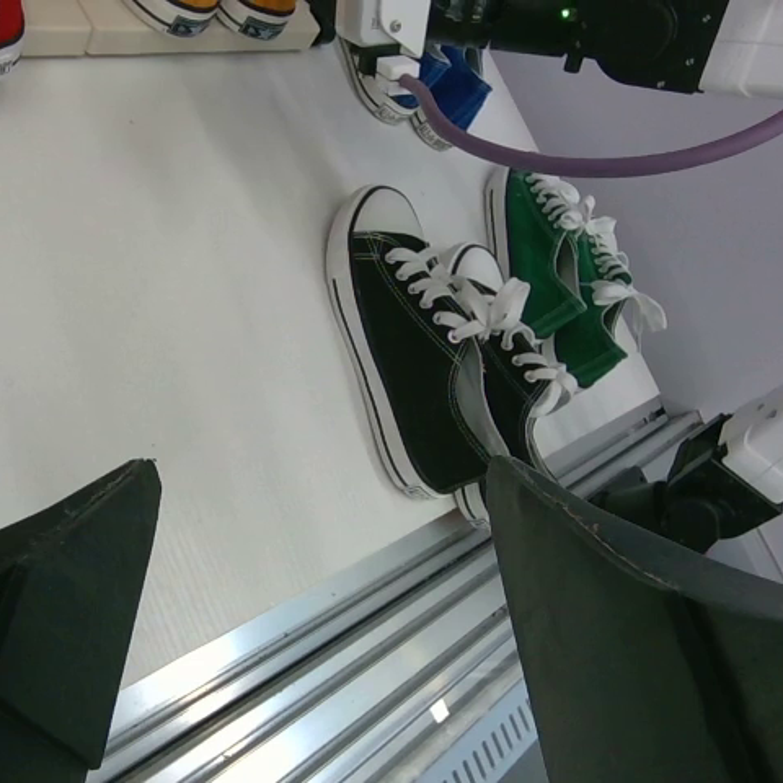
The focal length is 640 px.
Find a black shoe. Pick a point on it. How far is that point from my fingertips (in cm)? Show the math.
Where the fingertips would meet: at (320, 474), depth: about 14.9 cm
Black shoe: at (408, 330), depth: about 45.6 cm
Ahead = object depth - fingertip depth = 45.6 - 14.9 = 30.7 cm
Right of the fingertips: about 6.5 cm
Down from the fingertips: about -6.4 cm
Straight-line distance = sqrt(ahead^2 + right^2 + down^2) = sqrt(30.7^2 + 6.5^2 + (-6.4)^2) = 32.0 cm
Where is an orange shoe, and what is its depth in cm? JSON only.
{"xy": [252, 25], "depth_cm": 48.0}
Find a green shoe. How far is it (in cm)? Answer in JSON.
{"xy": [534, 219], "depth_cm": 63.0}
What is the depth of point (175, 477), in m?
0.367
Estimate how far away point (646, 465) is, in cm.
68.2
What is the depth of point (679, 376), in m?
0.799
